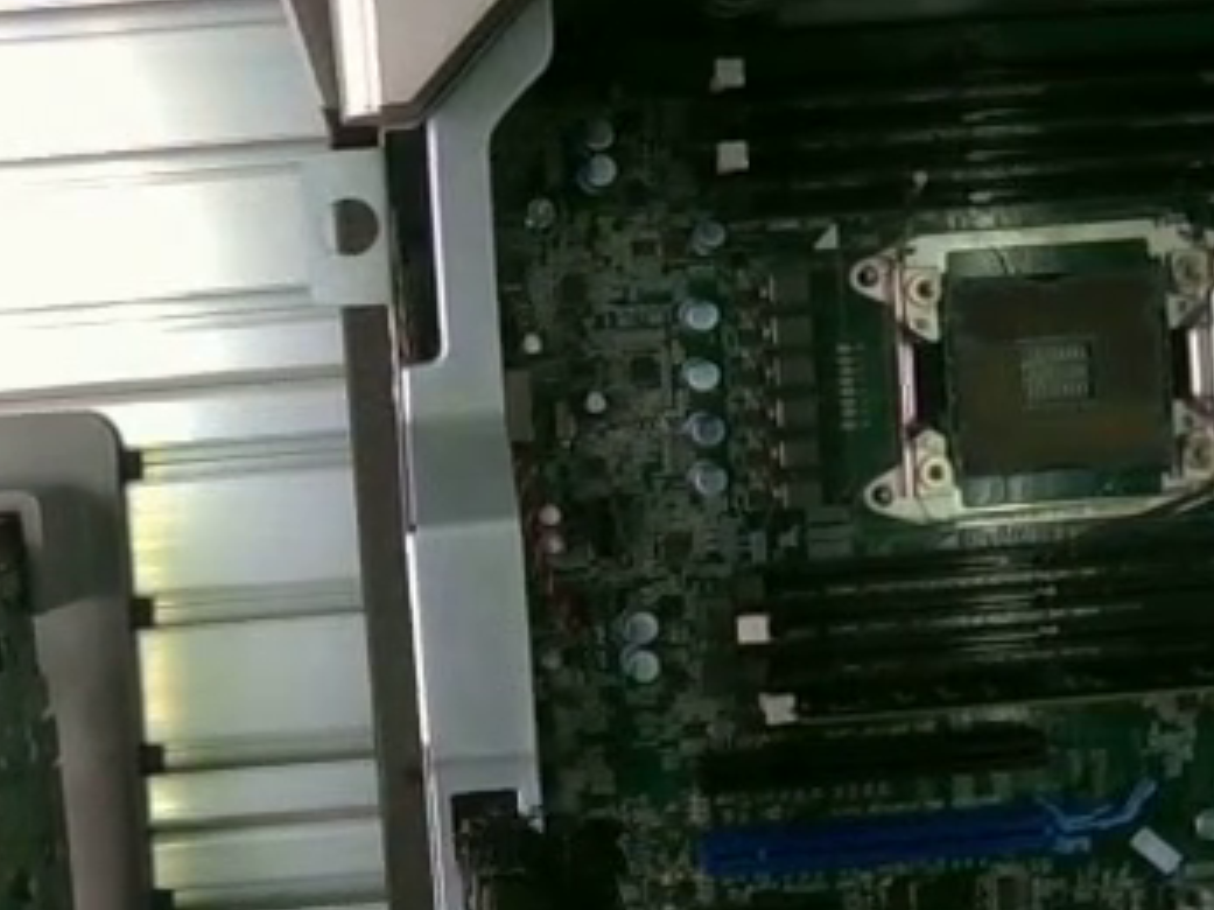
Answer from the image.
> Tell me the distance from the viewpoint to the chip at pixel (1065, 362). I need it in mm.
350 millimeters
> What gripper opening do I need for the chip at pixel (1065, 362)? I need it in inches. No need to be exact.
2 inches
